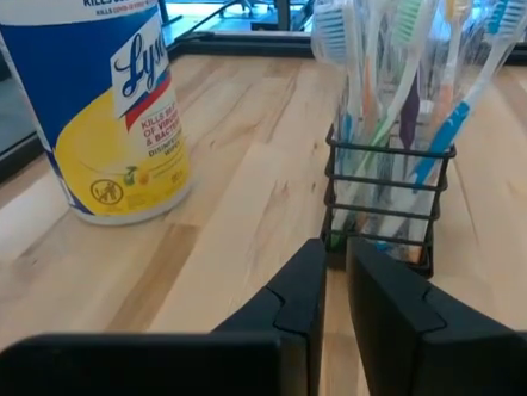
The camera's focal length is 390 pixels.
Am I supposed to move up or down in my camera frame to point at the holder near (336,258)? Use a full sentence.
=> To point straight at the holder, the robot's hand shifts in its camera picture down.
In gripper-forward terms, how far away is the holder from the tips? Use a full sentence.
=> For the fingertips to be even with the holder, the arm must advance 15.1 cm.
